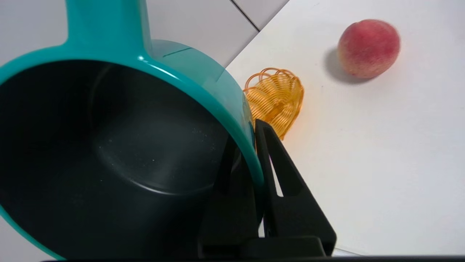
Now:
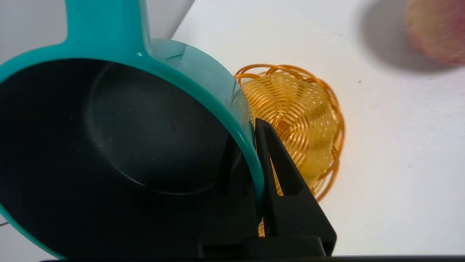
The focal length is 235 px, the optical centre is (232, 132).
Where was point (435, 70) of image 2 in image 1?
[357, 83]
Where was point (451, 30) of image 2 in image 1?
[346, 59]
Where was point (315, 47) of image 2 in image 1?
[304, 69]
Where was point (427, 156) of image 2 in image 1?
[350, 125]
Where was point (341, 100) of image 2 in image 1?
[313, 95]
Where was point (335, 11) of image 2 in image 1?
[316, 53]
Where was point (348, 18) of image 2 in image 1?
[321, 57]
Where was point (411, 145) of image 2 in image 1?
[344, 119]
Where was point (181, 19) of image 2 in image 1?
[239, 51]
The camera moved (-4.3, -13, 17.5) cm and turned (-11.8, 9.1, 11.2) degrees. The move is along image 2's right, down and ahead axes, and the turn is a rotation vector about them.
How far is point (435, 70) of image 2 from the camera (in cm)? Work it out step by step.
Same point in image 1: (357, 83)
Lens distortion: small
Corrected for the turn = (357, 83) rotated by (11.8, -9.1, -11.2) degrees = (304, 14)
Shift in x = 304 - 435 = -131 px
Pixels from centre = 304 - 232 = 72 px
Depth = (focal length * move right - pixels from centre * move ahead) / shift = (235 * (-4.3) - 72 * 17.5) / (-131) = (-1010.5 - 1260) / (-131) = -2270.5 / (-131) = 17.3 cm
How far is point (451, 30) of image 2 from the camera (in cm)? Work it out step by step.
Same point in image 1: (346, 59)
Lens distortion: small
Corrected for the turn = (346, 59) rotated by (11.8, -9.1, -11.2) degrees = (290, -11)
Shift in x = 290 - 451 = -161 px
Pixels from centre = 290 - 232 = 58 px
Depth = (focal length * move right - pixels from centre * move ahead) / shift = (235 * (-4.3) - 58 * 17.5) / (-161) = (-1010.5 - 1015) / (-161) = -2025.5 / (-161) = 12.6 cm
